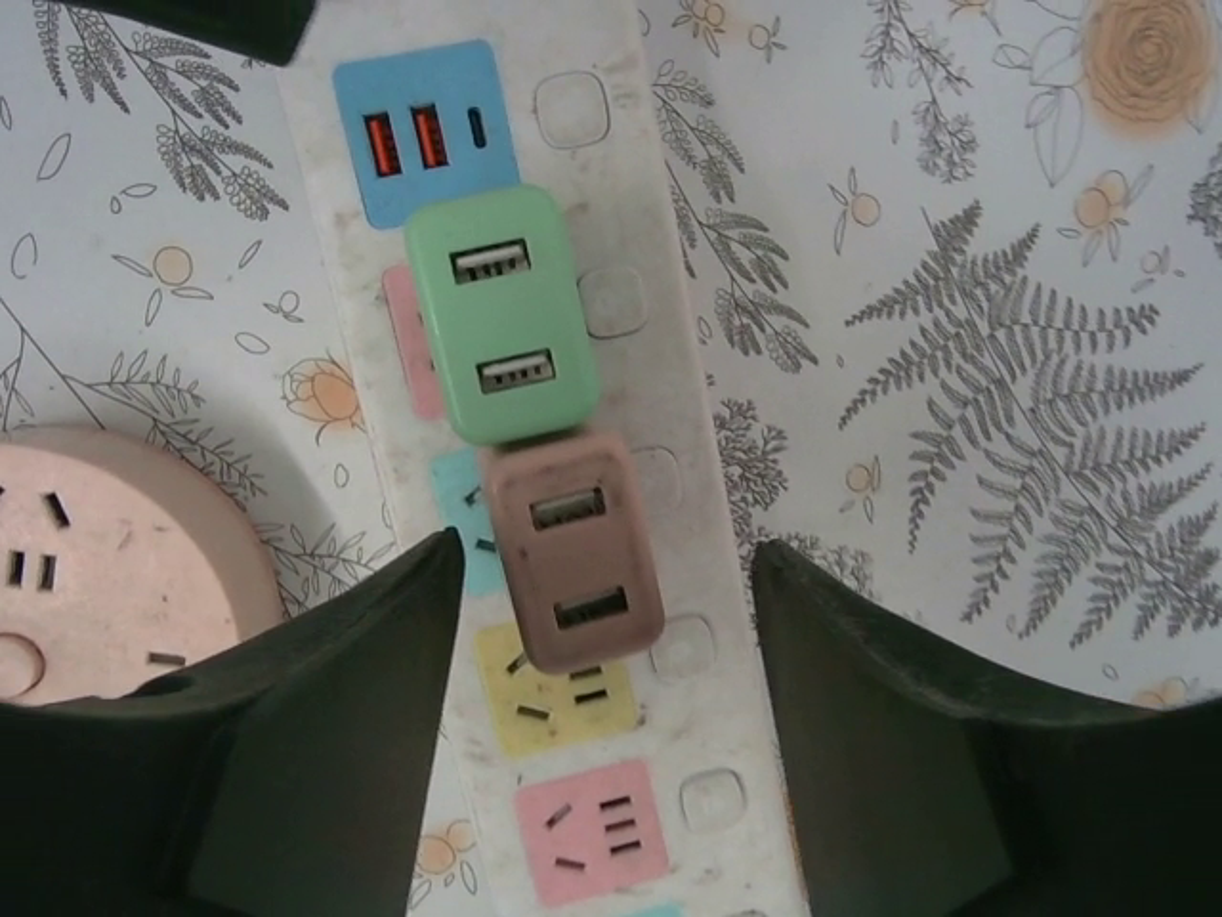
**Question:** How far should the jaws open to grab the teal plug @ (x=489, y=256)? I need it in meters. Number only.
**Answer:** 0.025

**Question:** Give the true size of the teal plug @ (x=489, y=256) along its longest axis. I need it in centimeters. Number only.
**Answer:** 3.9

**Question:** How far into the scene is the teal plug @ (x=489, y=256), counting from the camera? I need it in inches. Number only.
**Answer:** 4.8

